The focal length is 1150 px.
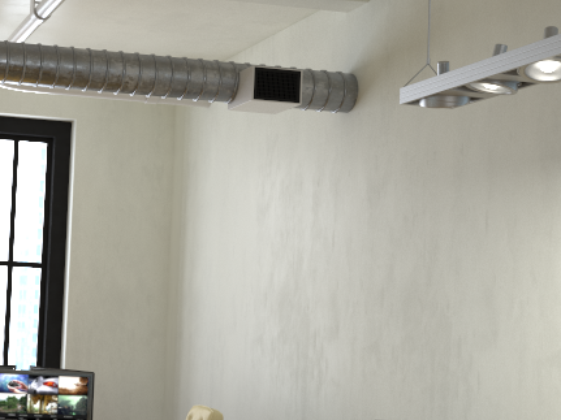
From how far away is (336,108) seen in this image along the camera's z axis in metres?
9.67

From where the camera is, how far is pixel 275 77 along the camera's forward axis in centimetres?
909

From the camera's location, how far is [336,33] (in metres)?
10.1

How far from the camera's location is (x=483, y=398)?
25.9 ft

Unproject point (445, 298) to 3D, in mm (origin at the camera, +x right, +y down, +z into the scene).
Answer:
(1062, 600, 8364)

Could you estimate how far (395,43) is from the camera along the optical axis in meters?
9.21

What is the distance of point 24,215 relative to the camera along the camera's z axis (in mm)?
20848

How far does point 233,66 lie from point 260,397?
3.22m

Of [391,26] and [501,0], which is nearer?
[501,0]

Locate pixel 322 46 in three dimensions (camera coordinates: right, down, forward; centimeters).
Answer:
(32, -138, 1027)

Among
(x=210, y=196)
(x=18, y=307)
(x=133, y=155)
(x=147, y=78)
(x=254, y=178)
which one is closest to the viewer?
(x=147, y=78)

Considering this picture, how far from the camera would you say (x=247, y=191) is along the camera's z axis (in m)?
11.4

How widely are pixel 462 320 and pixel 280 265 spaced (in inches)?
108

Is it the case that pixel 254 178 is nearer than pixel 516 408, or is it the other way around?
pixel 516 408

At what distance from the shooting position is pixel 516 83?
5.91 m

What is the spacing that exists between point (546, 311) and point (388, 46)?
2701mm

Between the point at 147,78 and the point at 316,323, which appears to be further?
the point at 316,323

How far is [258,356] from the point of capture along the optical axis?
10931 millimetres

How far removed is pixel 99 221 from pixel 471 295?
5.78m

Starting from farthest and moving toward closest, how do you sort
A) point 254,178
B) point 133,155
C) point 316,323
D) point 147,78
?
point 133,155, point 254,178, point 316,323, point 147,78

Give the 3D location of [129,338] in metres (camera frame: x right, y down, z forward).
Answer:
(-1.64, 1.44, 12.97)

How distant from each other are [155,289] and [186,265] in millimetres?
630

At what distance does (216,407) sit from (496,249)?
4.59m
